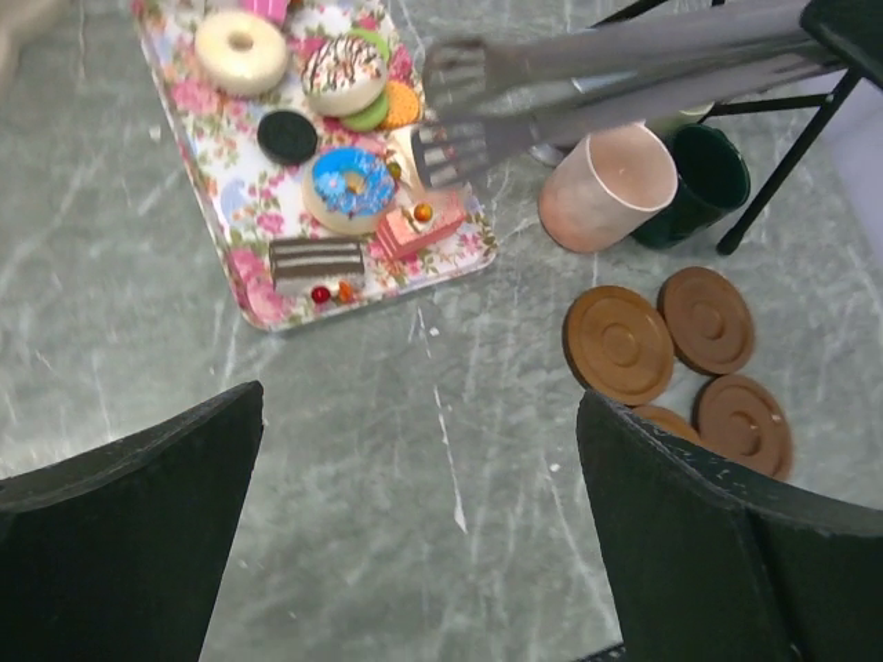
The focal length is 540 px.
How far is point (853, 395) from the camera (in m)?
0.564
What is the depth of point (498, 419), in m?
0.422
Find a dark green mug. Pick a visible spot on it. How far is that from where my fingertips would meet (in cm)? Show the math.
Where the fingertips would meet: pixel (418, 398), depth ≈ 14.9 cm
Dark green mug: pixel (712, 173), depth ≈ 50.3 cm
Forward = object depth - fingertip depth = 50.3 - 14.9 = 35.4 cm
Right of the fingertips ≈ 26.2 cm
Down from the fingertips ≈ -16.9 cm
Straight-line distance = √(forward² + right² + down²) = √(35.4² + 26.2² + (-16.9)²) = 47.2 cm
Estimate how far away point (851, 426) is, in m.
0.549
